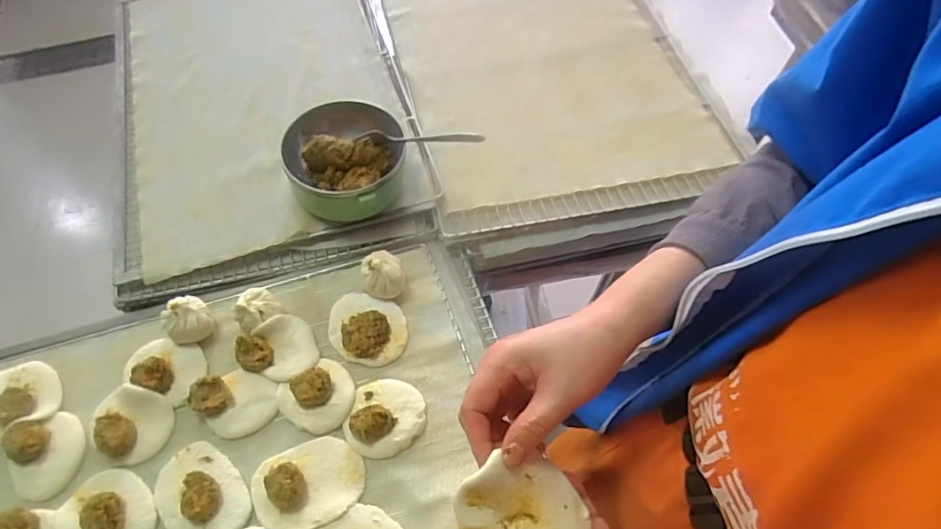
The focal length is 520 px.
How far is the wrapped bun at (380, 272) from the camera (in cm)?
59.2
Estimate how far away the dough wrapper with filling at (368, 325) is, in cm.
57.9
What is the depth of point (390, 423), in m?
0.512
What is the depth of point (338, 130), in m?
0.595
